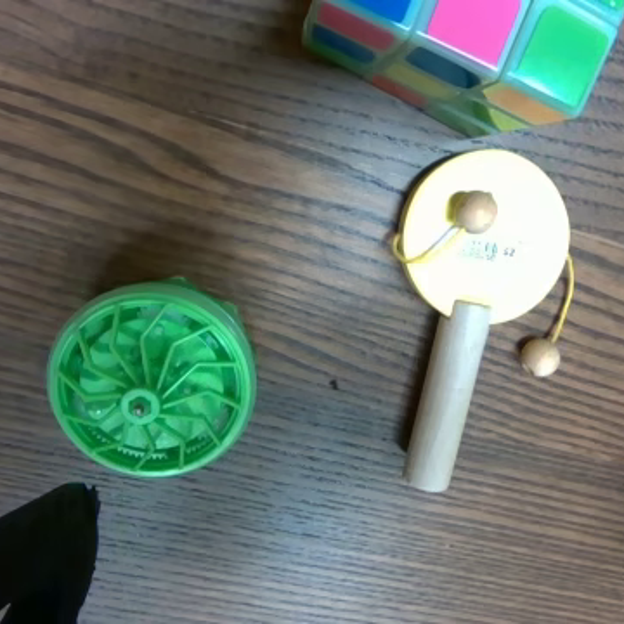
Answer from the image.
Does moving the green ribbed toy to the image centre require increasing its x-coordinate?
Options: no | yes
yes
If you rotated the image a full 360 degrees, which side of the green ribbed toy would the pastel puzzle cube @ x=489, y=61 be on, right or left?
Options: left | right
right
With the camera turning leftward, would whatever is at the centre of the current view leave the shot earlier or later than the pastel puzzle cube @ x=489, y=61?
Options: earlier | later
later
